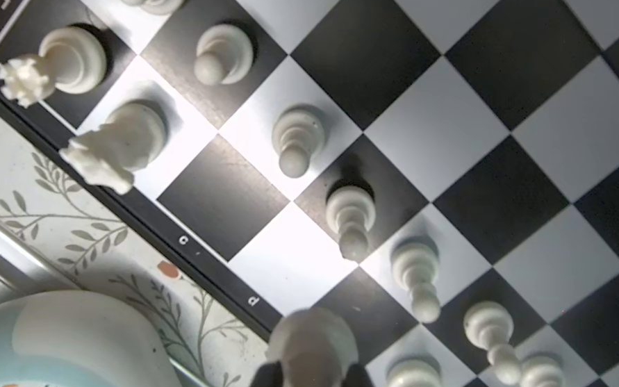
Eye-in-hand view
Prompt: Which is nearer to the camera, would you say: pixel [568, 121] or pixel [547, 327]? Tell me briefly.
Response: Pixel [568, 121] is closest.

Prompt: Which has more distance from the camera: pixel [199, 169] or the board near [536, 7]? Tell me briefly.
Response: Pixel [199, 169].

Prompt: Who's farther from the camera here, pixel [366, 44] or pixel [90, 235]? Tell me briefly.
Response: That's pixel [90, 235].

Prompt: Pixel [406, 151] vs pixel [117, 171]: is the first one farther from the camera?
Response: Yes.

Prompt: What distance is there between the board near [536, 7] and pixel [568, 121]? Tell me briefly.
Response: Around 1.4 inches, point to point.

